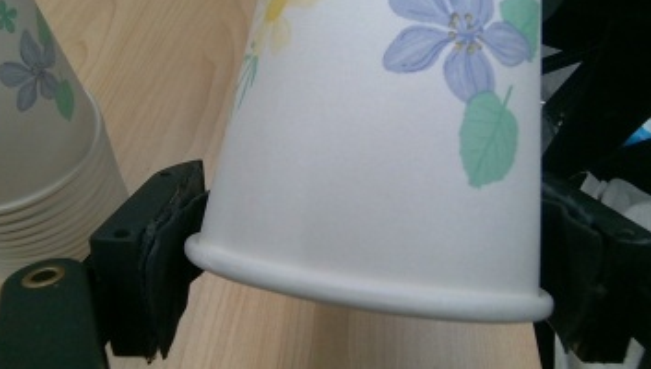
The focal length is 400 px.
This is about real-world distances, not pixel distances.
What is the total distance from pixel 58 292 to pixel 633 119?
48.7 centimetres

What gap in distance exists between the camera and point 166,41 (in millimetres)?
330

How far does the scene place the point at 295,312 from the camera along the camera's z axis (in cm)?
22.7

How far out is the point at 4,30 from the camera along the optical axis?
0.342 ft

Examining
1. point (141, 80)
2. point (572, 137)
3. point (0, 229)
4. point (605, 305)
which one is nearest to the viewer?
point (605, 305)

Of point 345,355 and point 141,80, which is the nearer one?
point 345,355

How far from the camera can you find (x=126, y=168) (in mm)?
256

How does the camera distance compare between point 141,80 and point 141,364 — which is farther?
point 141,80

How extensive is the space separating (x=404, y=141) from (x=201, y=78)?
28.9 cm

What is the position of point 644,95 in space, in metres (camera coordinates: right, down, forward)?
(0.292, -0.082, 0.377)

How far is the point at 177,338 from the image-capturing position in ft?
0.68

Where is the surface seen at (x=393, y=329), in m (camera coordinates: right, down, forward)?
(0.039, 0.084, 0.234)

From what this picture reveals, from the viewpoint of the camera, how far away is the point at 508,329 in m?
0.25

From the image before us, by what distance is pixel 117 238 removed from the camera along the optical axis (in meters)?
0.07

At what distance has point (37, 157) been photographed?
0.424 feet

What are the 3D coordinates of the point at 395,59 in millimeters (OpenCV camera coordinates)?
(10, -19, 61)

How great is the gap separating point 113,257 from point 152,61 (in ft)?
0.95

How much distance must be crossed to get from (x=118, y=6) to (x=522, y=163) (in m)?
0.38

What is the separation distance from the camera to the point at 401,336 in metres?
0.23

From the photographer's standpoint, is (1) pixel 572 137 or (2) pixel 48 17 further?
(1) pixel 572 137

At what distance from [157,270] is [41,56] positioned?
0.298 feet

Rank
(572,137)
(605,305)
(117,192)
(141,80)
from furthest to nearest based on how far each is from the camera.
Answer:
(572,137) → (141,80) → (117,192) → (605,305)

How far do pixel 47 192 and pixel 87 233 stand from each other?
3.8cm
